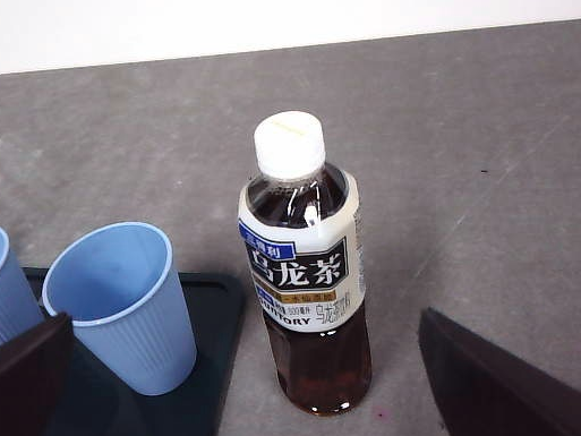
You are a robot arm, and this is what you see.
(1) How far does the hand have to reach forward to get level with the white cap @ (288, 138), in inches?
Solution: ~4.2 inches
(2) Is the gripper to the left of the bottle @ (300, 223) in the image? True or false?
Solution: true
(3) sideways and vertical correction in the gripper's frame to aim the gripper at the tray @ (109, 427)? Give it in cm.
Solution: left: 9.4 centimeters / down: 19.6 centimeters
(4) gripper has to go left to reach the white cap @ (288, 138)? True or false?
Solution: false
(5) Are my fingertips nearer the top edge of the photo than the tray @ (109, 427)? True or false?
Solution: true
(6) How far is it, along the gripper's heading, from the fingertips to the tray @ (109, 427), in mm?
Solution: ~167 millimeters
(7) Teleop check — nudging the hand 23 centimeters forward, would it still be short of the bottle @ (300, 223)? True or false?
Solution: false
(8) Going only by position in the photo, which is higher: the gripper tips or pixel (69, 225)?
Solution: pixel (69, 225)
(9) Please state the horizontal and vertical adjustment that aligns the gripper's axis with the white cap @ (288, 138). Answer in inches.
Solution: right: 0.7 inches / up: 0.8 inches
